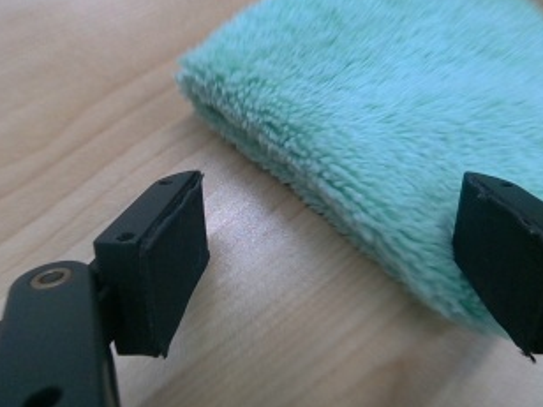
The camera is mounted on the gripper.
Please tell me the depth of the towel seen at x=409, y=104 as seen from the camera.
It's roughly 4.4 inches from the lens.
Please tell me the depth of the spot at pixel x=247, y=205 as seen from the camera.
It's roughly 4.9 inches from the lens.
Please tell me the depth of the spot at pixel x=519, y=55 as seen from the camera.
It's roughly 5.3 inches from the lens.
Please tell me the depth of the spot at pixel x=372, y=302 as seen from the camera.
It's roughly 4.5 inches from the lens.
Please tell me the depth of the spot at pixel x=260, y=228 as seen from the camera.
It's roughly 4.8 inches from the lens.
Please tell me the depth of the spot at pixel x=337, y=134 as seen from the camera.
It's roughly 4.0 inches from the lens.
